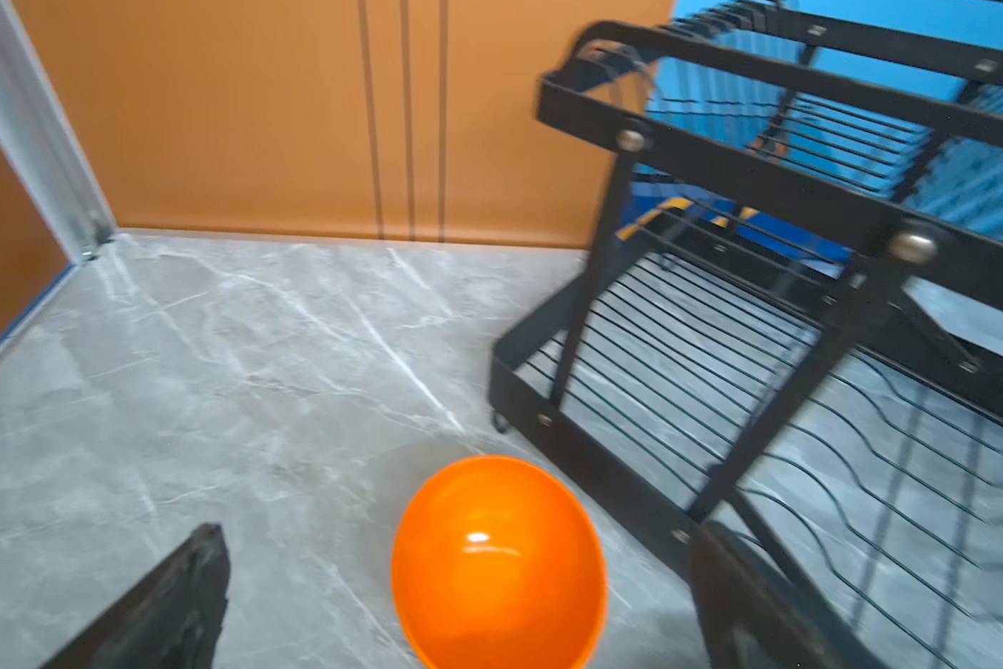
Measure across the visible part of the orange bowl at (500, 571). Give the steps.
Real span ≈ 11.3 cm
Edge pixels: (392, 581), (605, 581)
Span in pixels = 605 - 392 = 213 px
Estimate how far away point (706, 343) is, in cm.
44.5
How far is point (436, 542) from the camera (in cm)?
28.1
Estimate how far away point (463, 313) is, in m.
0.46
